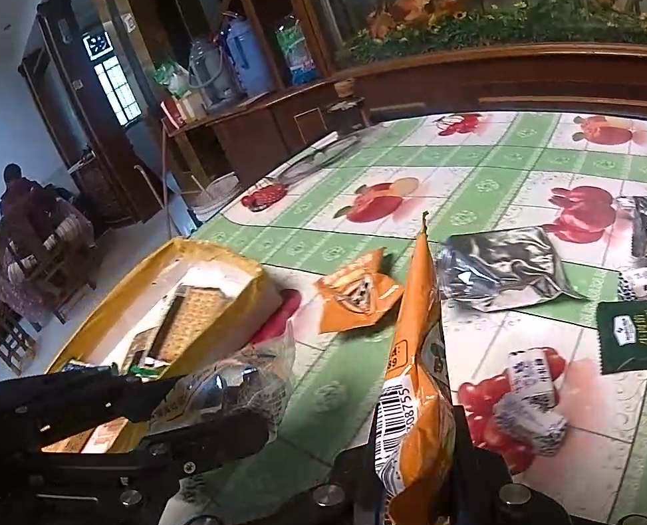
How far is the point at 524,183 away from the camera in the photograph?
346mm

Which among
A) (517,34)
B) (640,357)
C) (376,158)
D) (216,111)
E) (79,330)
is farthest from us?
(216,111)

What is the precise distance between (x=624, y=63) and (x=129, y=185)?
12.455ft

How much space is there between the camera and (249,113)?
5.066 ft

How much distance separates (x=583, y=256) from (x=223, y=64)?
1.711m

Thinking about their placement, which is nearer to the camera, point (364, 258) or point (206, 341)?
point (206, 341)

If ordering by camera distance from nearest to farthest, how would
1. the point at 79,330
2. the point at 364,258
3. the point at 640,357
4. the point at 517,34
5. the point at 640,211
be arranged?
the point at 640,357 < the point at 640,211 < the point at 364,258 < the point at 79,330 < the point at 517,34

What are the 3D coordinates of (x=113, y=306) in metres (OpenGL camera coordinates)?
(-0.233, -0.039, -0.406)

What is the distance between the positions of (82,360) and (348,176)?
378 mm

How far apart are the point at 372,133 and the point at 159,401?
522 mm

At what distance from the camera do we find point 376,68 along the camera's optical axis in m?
1.265

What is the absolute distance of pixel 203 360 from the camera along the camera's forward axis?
287 millimetres

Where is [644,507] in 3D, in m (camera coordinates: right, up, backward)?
(0.133, -0.105, -0.111)

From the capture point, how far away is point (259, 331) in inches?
12.69

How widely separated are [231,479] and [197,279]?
250 millimetres

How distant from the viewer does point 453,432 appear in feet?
0.288

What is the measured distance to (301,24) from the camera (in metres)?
1.326

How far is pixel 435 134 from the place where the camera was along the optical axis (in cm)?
51.8

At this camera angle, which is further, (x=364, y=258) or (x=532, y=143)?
(x=532, y=143)

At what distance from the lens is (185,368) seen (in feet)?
0.909

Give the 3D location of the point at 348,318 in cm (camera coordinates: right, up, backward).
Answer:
(1.7, -3.7, -27.0)

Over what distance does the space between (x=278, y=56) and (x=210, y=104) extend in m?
0.393
